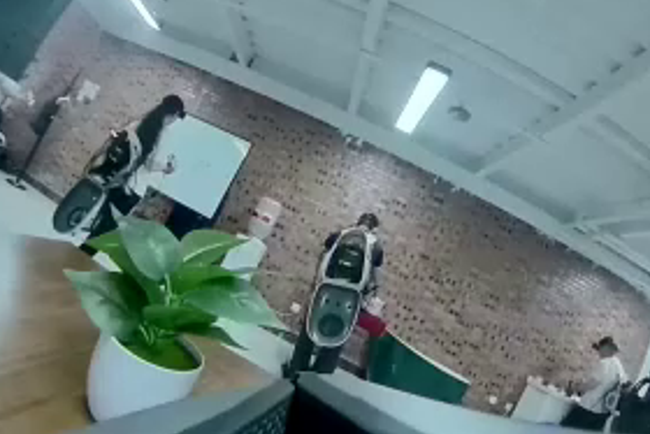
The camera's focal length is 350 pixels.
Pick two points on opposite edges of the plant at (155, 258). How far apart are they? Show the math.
Actual size ≈ 11.6 cm
Edges: (136, 218), (192, 335)
Apparent size = √((192 - 136)² + (335 - 218)²) = 130 px
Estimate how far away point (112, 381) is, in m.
0.26
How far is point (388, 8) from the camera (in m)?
2.50
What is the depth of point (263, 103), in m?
4.14
